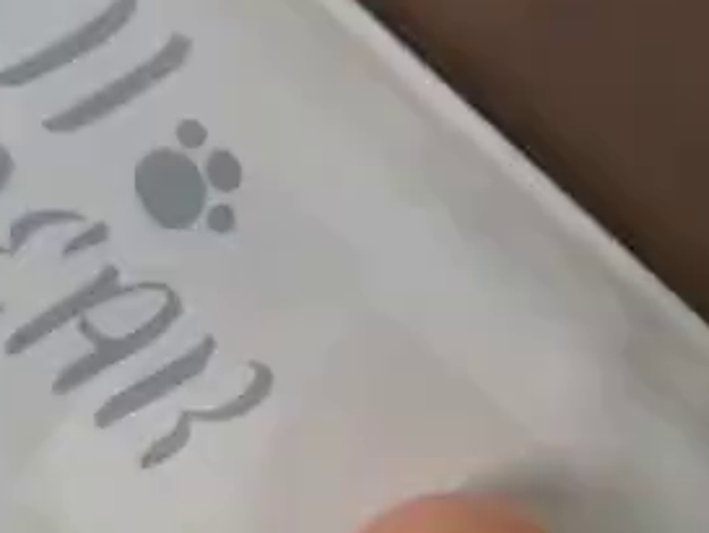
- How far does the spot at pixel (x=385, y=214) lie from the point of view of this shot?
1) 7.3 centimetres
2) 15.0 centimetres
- 2
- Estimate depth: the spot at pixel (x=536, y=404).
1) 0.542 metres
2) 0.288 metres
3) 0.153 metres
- 3
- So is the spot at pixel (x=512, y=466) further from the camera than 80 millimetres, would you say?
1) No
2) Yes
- 2
